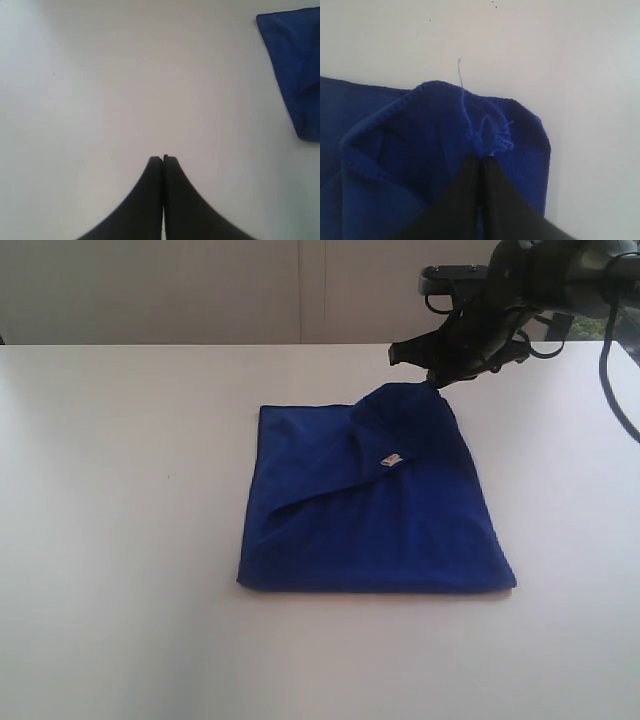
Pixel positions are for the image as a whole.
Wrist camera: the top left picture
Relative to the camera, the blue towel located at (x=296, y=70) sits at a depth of 49.2 cm.
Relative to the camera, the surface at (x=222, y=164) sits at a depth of 41.7 cm.
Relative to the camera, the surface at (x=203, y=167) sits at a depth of 41.7 cm.
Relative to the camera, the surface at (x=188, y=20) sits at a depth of 60.7 cm.
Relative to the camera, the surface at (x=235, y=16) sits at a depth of 60.1 cm.
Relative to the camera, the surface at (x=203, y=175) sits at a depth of 41.0 cm.
